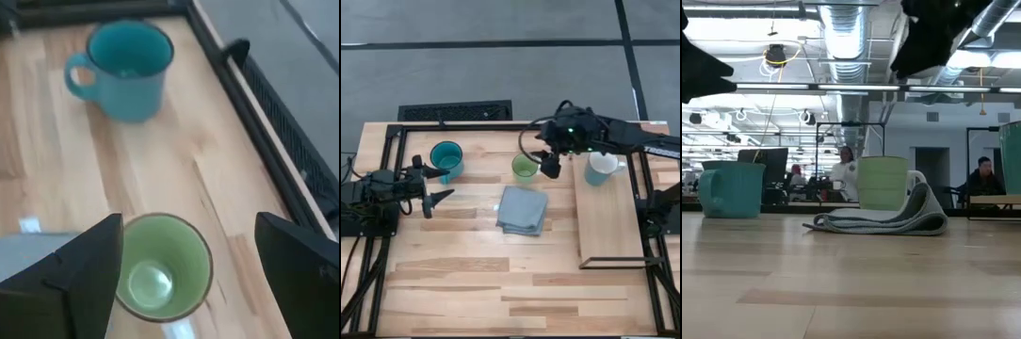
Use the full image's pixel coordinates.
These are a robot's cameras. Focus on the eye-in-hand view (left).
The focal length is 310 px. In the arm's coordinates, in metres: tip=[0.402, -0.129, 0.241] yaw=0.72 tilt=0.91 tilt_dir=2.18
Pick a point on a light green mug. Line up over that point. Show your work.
Light green mug: pixel (159, 273)
Spot straight below the gripper: (137, 311)
Offset right in the picture ≈ 0.024 m
Offset up in the picture ≈ 0.041 m
Picture right, in the arm's axes = (cos(yaw), sin(yaw)) = (cos(0.72), sin(0.72)) = (0.752, 0.659)
Picture up, in the arm's axes = (-sin(yaw), cos(yaw)) = (-0.659, 0.752)
Move = offset right × picture right + offset up × picture up = 0.024 × (0.752, 0.659) + 0.041 × (-0.659, 0.752) = (-0.009, 0.047) m
Goal = tip + move = (0.402, -0.129) + (-0.009, 0.047) = (0.393, -0.082) m
Length of the move = √((-0.009)² + 0.047²) = 0.048 m
Lined up before the move (within 0.02 m)? 0.048 ≥ 0.02, so no
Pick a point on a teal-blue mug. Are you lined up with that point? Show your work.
Teal-blue mug: pixel (126, 65)
Spot straight below the gripper: (137, 311)
Offset right in the picture ≈ -0.032 m
Offset up in the picture ≈ 0.321 m
Picture right, in the arm's axes = (cos(yaw), sin(yaw)) = (cos(0.72), sin(0.72)) = (0.752, 0.659)
Picture up, in the arm's axes = (-sin(yaw), cos(yaw)) = (-0.659, 0.752)
Move = offset right × picture right + offset up × picture up = -0.032 × (0.752, 0.659) + 0.321 × (-0.659, 0.752) = (-0.236, 0.220) m
Goal = tip + move = (0.402, -0.129) + (-0.236, 0.220) = (0.166, 0.091) m
Length of the move = √((-0.236)² + 0.220²) = 0.323 m
Lined up (within 0.02 m)? 0.323 ≥ 0.02, so no
